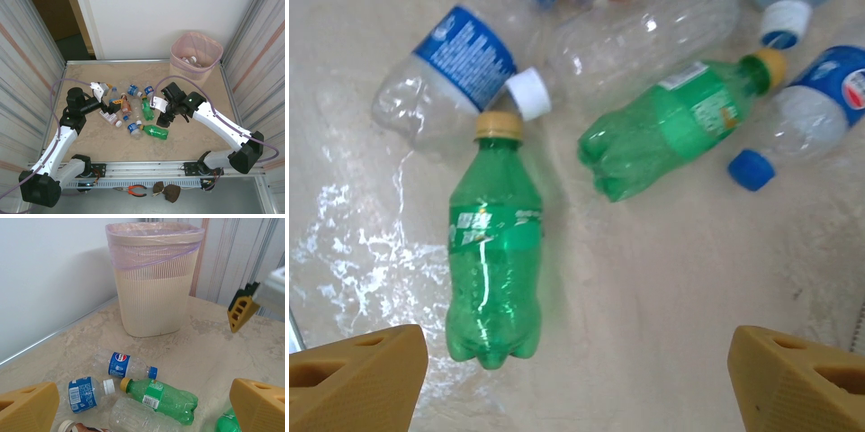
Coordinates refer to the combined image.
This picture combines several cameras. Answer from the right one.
Prompt: teleop here, will the green bottle at (494, 261) fit between the pads at 97 mm open? Reply YES or NO.
Response: YES

Prompt: How long is the green bottle at (494, 261) (mm)? Just the number.
Response: 160

